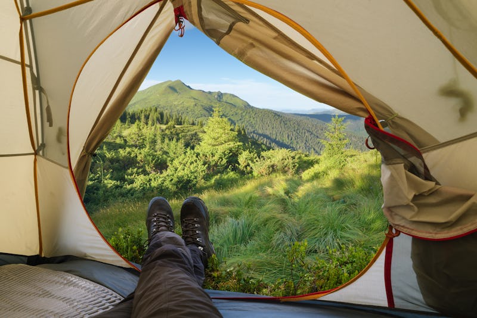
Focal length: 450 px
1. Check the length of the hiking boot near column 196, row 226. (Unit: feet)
0.9 feet
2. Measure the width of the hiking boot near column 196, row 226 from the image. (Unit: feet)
0.3 feet
